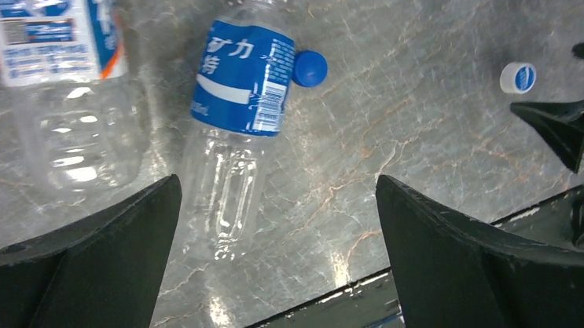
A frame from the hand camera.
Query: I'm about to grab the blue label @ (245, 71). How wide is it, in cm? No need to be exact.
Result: 6 centimetres
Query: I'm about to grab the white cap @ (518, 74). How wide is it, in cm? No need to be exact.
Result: 3 centimetres
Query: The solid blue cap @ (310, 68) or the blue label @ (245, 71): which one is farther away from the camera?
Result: The solid blue cap
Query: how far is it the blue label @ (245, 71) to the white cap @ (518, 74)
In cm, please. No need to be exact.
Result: 28 centimetres
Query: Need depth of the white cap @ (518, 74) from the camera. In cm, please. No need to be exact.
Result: 33 centimetres
